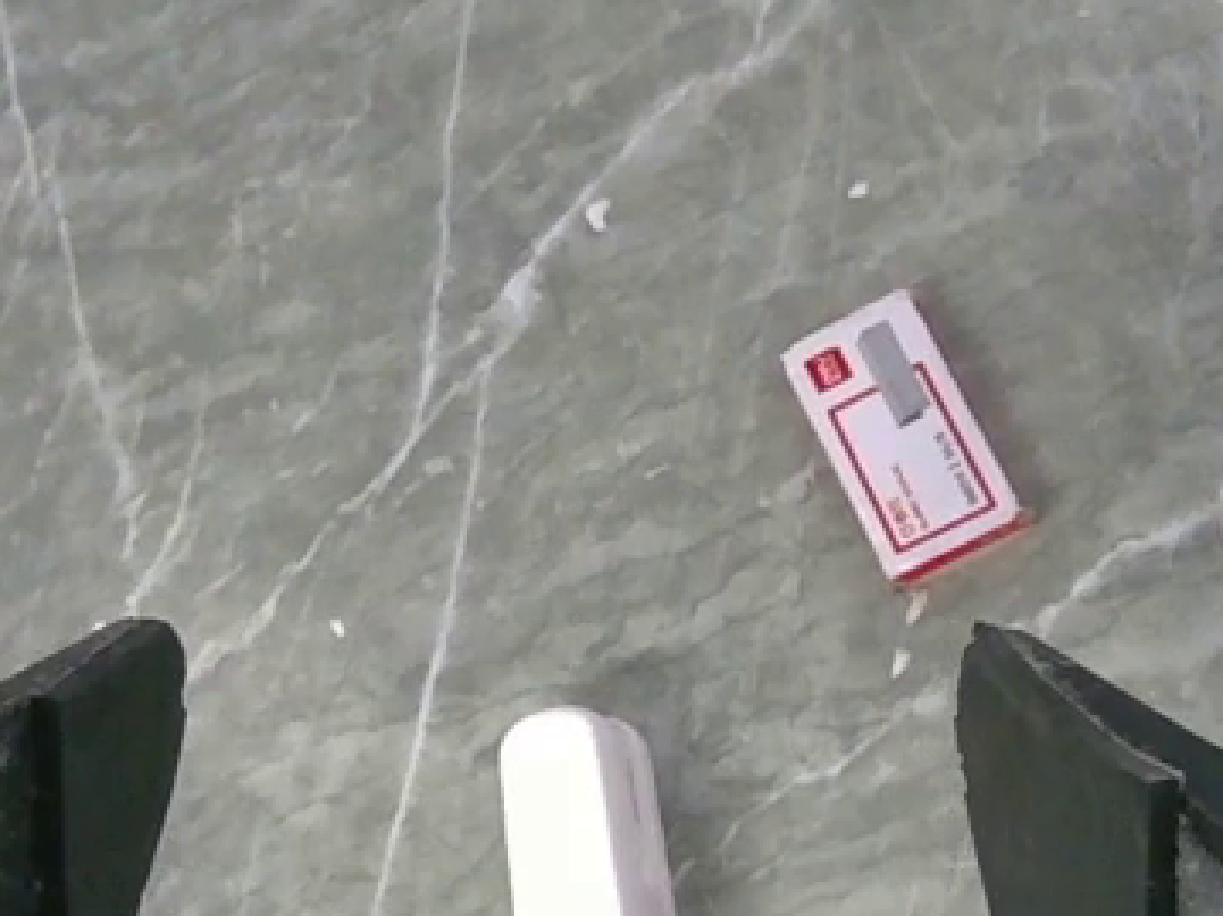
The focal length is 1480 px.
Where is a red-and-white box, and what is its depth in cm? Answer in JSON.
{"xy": [880, 400], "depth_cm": 37.3}
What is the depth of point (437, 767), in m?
0.404
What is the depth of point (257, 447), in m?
0.453
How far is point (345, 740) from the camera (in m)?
0.417
